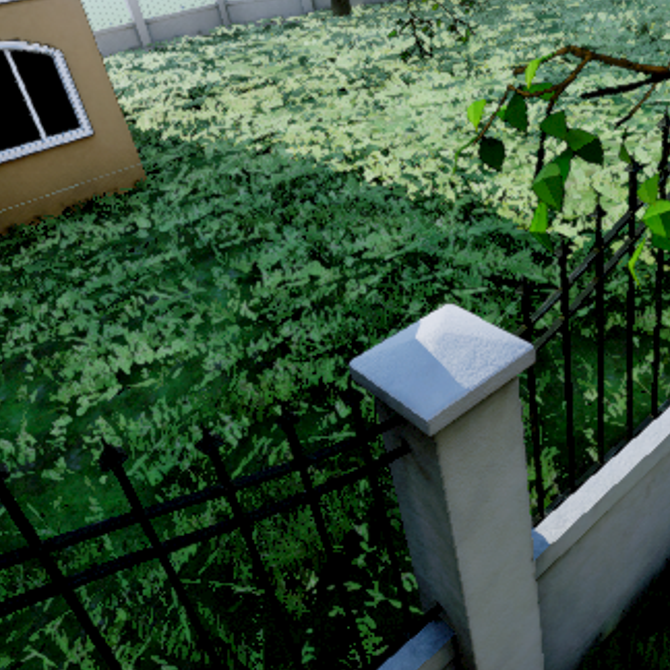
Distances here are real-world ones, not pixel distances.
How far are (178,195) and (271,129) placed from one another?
118 inches

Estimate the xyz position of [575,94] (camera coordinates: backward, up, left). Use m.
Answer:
(-11.51, 4.51, -4.51)

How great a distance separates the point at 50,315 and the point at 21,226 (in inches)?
129

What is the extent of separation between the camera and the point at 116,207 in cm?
1090

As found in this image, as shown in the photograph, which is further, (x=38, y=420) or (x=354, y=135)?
(x=354, y=135)

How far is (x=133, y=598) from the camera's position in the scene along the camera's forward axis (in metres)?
5.04

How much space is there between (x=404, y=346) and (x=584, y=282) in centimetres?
491

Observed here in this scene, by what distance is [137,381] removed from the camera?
6.85m

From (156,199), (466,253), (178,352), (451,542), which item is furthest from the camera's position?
(156,199)

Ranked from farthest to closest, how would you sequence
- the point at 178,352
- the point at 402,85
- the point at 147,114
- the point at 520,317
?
the point at 147,114
the point at 402,85
the point at 178,352
the point at 520,317

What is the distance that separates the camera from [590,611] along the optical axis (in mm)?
3654

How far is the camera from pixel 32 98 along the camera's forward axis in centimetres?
1040

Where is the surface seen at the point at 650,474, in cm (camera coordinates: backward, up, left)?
(-349, -75, -172)

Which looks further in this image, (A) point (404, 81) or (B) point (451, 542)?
(A) point (404, 81)

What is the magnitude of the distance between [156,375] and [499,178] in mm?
5287

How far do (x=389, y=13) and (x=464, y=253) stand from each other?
729 inches

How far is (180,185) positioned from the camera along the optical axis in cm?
1110

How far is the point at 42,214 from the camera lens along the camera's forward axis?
11.1 metres

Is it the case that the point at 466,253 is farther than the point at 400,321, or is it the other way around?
the point at 466,253

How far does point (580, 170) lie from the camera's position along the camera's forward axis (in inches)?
338

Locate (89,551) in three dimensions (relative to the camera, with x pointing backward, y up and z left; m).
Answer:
(-5.01, -1.46, 1.65)

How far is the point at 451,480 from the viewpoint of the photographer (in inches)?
89.3

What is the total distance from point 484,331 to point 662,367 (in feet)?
11.9
